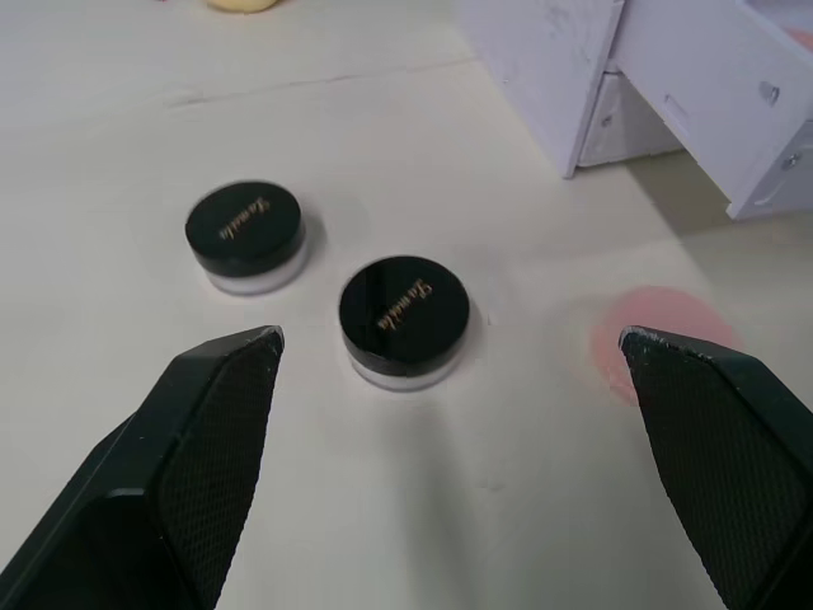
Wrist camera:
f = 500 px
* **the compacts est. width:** 54mm
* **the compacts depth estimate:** 209mm
